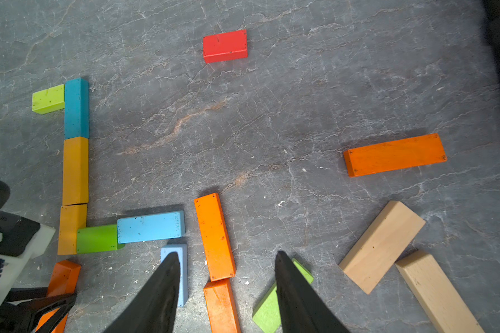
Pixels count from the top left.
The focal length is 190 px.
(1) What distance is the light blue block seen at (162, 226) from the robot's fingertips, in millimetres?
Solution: 164 mm
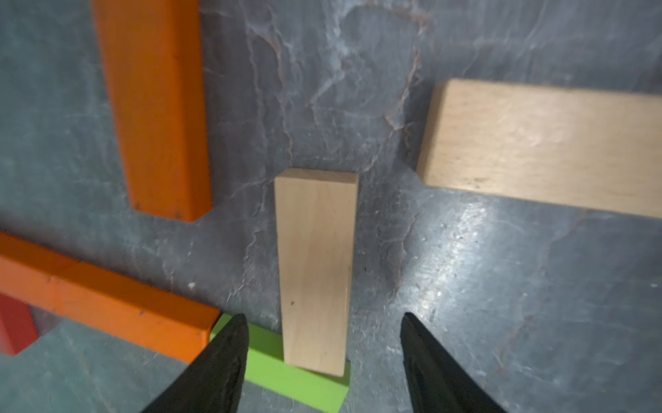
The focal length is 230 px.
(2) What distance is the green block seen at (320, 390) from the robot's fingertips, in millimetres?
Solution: 51 mm
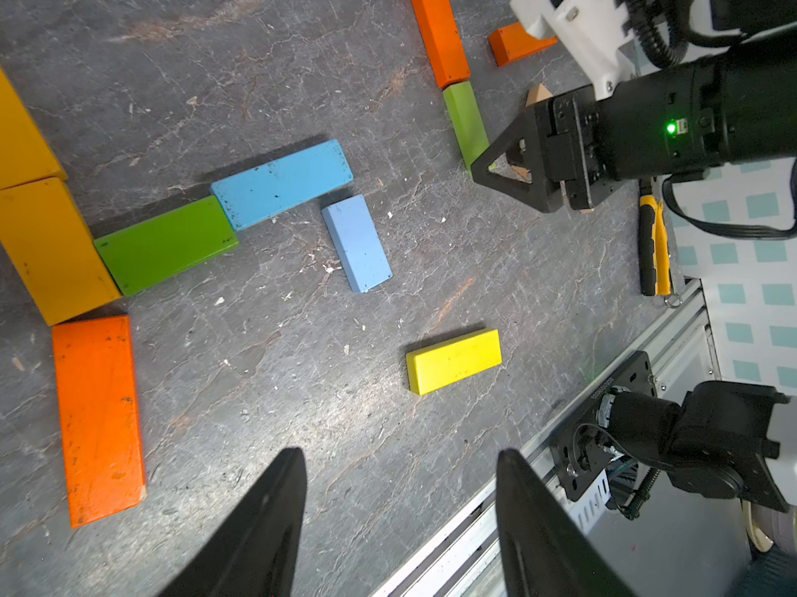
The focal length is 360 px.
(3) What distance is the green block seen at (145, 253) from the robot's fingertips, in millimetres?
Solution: 168 mm
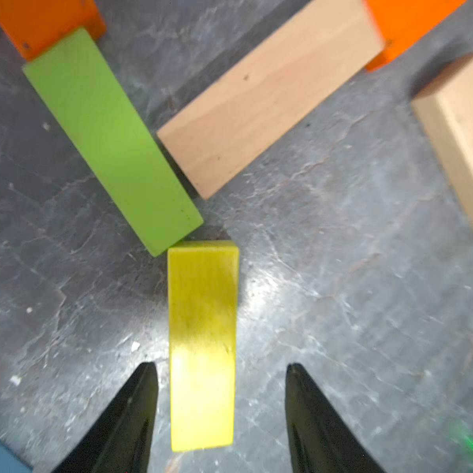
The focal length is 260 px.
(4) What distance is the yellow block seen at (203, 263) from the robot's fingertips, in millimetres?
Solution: 40 mm
